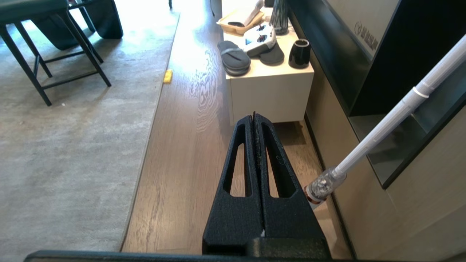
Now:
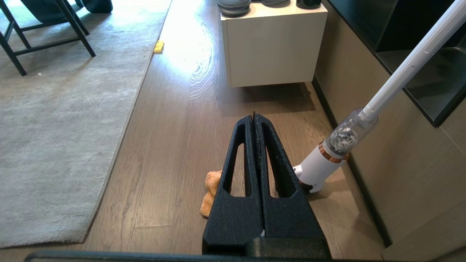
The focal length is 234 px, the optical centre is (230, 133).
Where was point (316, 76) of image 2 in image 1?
[307, 113]
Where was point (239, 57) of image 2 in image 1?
[240, 104]
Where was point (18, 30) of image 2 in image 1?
[42, 63]
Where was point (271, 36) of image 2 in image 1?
[268, 89]
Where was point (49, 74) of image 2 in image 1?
[72, 104]
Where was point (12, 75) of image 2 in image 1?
[39, 106]
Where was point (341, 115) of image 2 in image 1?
[326, 154]
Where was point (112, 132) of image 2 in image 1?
[132, 163]
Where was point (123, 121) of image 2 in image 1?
[141, 153]
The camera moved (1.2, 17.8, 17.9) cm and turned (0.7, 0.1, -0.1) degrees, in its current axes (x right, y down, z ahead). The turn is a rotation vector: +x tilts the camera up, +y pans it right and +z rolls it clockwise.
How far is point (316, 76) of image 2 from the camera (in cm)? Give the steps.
Match in image 1: (307, 113)
Lens distortion: small
Without the rotation = (307, 113) rotated by (-0.7, -0.1, 0.1) degrees = (307, 116)
Parallax in y = 116 - 76 = 40 px
Pixels from centre = 116 - 133 = -17 px
Depth = (focal length · move down - pixels from centre · move ahead) / parallax = (234 · 17.8 - (-17) · 17.9) / 40 = (4165.2 - (-304.3)) / 40 = 4469.5 / 40 = 111.7 cm
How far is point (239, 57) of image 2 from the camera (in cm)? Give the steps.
Match in image 1: (240, 104)
Lens distortion: small
Without the rotation = (240, 104) rotated by (-0.7, -0.1, 0.1) degrees = (240, 107)
Parallax in y = 107 - 57 = 50 px
Pixels from centre = 107 - 133 = -26 px
Depth = (focal length · move down - pixels from centre · move ahead) / parallax = (234 · 17.8 - (-26) · 17.9) / 50 = (4165.2 - (-465.4)) / 50 = 4630.6 / 50 = 92.6 cm
